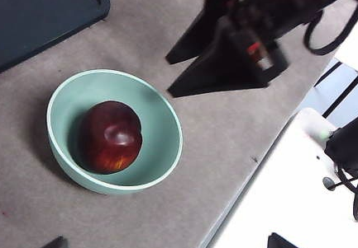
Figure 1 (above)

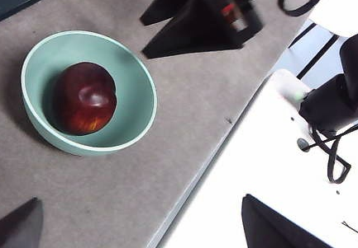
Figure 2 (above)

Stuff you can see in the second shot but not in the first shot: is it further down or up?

Down.

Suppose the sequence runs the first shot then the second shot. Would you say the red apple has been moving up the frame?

Yes.

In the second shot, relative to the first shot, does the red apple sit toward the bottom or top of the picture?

Top.

